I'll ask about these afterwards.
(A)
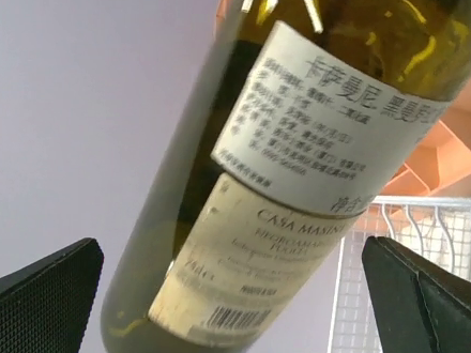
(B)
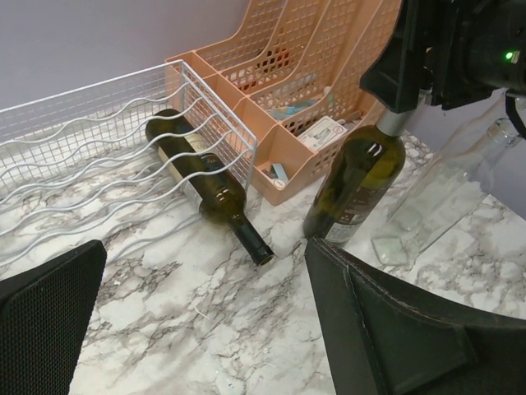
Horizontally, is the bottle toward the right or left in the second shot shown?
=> right
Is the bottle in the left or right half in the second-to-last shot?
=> right
